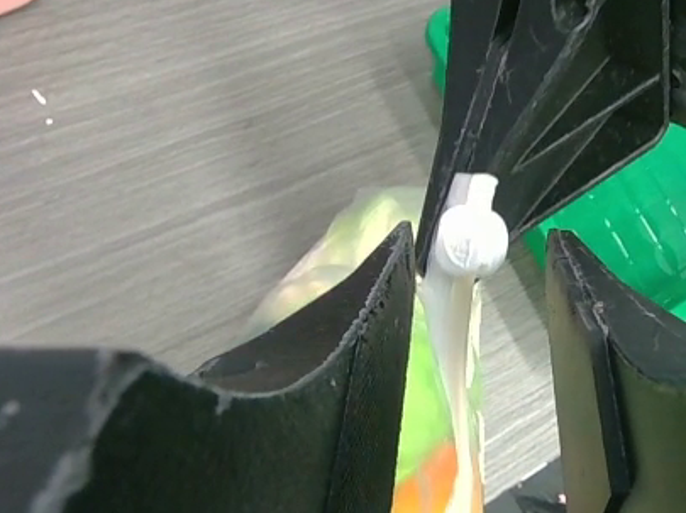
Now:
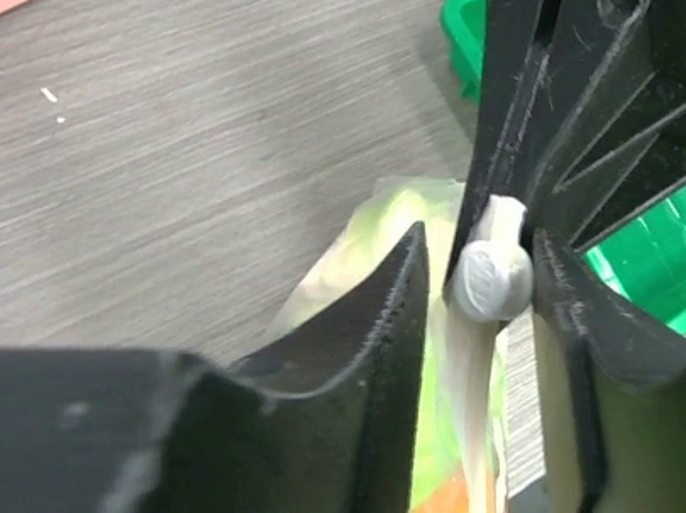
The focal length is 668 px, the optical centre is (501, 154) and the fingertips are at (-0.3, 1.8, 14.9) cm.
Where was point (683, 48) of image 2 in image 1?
[634, 39]
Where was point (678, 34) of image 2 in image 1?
[629, 27]
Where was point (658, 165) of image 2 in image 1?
[611, 139]
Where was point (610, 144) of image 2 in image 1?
[566, 127]
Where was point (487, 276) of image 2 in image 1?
[465, 236]
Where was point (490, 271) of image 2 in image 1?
[467, 231]
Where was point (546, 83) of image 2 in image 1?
[504, 79]
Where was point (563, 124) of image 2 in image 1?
[520, 116]
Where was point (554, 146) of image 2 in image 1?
[512, 135]
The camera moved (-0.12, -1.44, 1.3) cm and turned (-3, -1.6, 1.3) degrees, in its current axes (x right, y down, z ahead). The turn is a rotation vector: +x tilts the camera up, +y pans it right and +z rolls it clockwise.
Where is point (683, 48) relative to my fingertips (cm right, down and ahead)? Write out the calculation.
Same point in image 1: (634, 39)
Lens distortion: small
Corrected for the turn = (634, 39) rotated by (3, 1.6, -1.3) degrees = (652, -1)
Shift in y = -1 - 48 = -49 px
Pixels from centre = -1 - 154 = -155 px
Depth = (focal length × move down - pixels from centre × move ahead) / shift = (668 × (-1.44) - (-155) × 1.3) / (-49) = (-961.92 - (-201.5)) / (-49) = -760.42 / (-49) = 15.5 cm
Right of the camera = (x - centre x) × depth / focal length = (683 - 501) × 15.5 / 668 = 4.2 cm
Down from the camera = (y - centre y) × depth / focal length = (48 - 154) × 15.5 / 668 = -2.5 cm
Offset = (right, down, depth) - fingertips = (4.2, -2.5, 15.5) - (-0.3, 1.8, 14.9) = (4.5, -4.3, 0.6) cm
Between the fingers? no
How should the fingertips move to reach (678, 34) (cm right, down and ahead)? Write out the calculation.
Same point in image 1: (629, 27)
Lens distortion: small
Corrected for the turn = (629, 27) rotated by (3, 1.6, -1.3) degrees = (647, -14)
Shift in y = -14 - 34 = -48 px
Pixels from centre = -14 - 154 = -168 px
Depth = (focal length × move down - pixels from centre × move ahead) / shift = (668 × (-1.44) - (-168) × 1.3) / (-48) = (-961.92 - (-218.4)) / (-48) = -743.52 / (-48) = 15.5 cm
Right of the camera = (x - centre x) × depth / focal length = (678 - 501) × 15.5 / 668 = 4.1 cm
Down from the camera = (y - centre y) × depth / focal length = (34 - 154) × 15.5 / 668 = -2.8 cm
Offset = (right, down, depth) - fingertips = (4.1, -2.8, 15.5) - (-0.3, 1.8, 14.9) = (4.4, -4.6, 0.6) cm
Between the fingers? no
